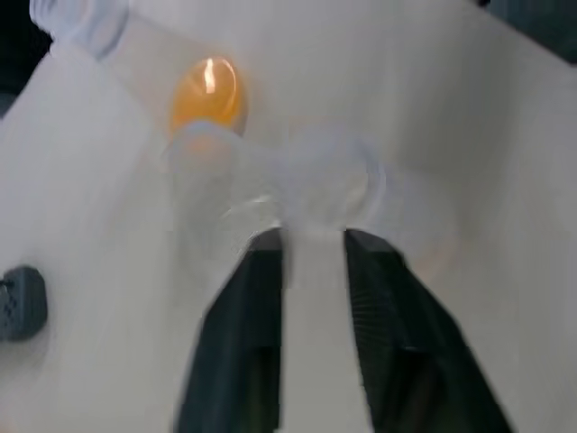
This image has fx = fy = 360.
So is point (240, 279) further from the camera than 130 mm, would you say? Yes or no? no
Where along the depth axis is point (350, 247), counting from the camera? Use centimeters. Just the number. 9.0
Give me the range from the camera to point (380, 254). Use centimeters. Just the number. 7.8
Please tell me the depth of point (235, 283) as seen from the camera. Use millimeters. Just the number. 71
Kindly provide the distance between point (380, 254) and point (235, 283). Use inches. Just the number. 1.2
